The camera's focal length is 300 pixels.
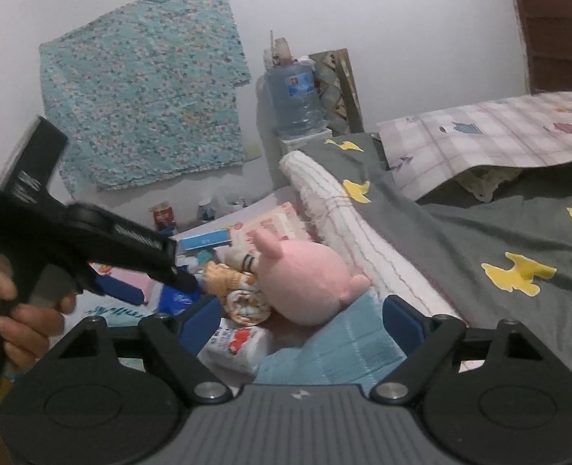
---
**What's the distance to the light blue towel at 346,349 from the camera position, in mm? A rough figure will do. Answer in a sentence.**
Looking through the camera, the light blue towel at 346,349 is about 239 millimetres away.

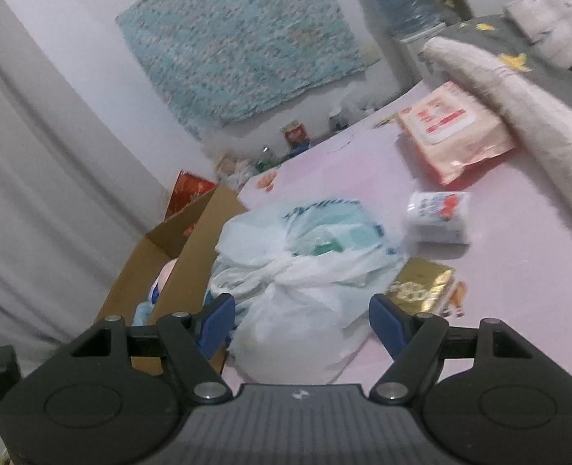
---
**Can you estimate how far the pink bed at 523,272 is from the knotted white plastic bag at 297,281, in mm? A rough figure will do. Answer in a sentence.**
Measured in 3D, the distance from the knotted white plastic bag at 297,281 to the pink bed at 523,272 is 215 millimetres.

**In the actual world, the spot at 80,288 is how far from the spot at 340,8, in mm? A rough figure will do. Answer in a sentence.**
The straight-line distance between the spot at 80,288 and the spot at 340,8 is 2032 millimetres.

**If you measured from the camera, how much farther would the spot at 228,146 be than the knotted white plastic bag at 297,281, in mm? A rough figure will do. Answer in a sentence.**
The spot at 228,146 is more remote from the camera than the knotted white plastic bag at 297,281 by 1752 millimetres.

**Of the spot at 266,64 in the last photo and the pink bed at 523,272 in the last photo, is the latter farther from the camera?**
no

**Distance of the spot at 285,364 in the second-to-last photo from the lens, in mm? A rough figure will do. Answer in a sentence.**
Judging by eye, the spot at 285,364 in the second-to-last photo is 277 millimetres from the camera.

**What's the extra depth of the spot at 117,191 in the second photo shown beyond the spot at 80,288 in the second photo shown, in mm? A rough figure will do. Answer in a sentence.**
The camera's distance to the spot at 117,191 in the second photo shown is greater than its distance to the spot at 80,288 in the second photo shown by 374 millimetres.

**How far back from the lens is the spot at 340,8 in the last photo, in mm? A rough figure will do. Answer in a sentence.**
The estimated depth of the spot at 340,8 in the last photo from the camera is 1391 millimetres.

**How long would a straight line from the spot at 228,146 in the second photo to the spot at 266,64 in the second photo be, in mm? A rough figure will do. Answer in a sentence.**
The spot at 228,146 in the second photo and the spot at 266,64 in the second photo are 627 millimetres apart.

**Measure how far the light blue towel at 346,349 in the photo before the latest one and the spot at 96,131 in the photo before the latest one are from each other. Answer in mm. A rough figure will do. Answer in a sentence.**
Taking depth into account, the light blue towel at 346,349 in the photo before the latest one and the spot at 96,131 in the photo before the latest one are 1938 millimetres apart.

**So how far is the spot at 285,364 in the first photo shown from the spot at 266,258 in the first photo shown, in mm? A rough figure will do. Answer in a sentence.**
Between the spot at 285,364 in the first photo shown and the spot at 266,258 in the first photo shown, the distance is 105 millimetres.

